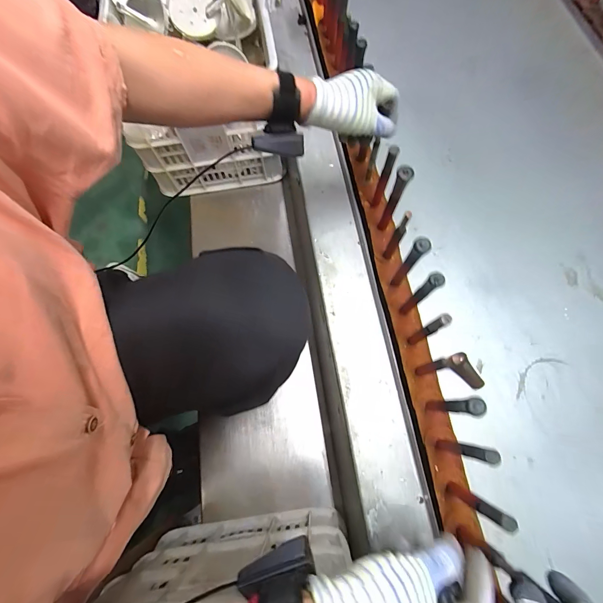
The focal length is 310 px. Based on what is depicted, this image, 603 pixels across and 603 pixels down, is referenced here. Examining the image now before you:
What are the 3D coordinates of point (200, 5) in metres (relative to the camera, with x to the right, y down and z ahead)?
(-0.223, -0.654, 0.672)

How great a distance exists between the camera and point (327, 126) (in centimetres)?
41.3

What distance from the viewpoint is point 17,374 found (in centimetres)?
17.1

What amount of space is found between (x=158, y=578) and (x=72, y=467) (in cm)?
33.7

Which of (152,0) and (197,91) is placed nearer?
(197,91)

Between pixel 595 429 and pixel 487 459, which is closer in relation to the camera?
pixel 487 459

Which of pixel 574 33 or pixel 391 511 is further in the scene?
pixel 574 33

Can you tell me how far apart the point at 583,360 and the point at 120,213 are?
207.7 centimetres

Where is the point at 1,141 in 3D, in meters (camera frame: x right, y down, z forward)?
(-0.198, -0.106, 0.200)

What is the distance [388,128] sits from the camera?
0.453 metres

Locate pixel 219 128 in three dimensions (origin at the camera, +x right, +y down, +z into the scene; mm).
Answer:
(-179, -378, 667)

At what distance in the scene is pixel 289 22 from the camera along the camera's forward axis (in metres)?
0.801

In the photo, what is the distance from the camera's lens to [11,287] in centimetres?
17.3

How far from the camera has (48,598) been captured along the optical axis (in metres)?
0.209

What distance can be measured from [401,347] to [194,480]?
617mm

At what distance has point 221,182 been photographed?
0.816 m

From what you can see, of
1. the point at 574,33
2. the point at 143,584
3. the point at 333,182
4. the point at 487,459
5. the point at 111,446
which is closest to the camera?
the point at 111,446

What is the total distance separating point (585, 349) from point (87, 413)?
66.6 cm

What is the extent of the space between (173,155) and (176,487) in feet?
2.413

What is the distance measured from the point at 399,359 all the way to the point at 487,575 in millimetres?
258

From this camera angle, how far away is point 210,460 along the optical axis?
647mm

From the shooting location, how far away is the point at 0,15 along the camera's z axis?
7.62 inches

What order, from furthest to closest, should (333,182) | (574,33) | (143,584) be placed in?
(574,33) > (333,182) > (143,584)
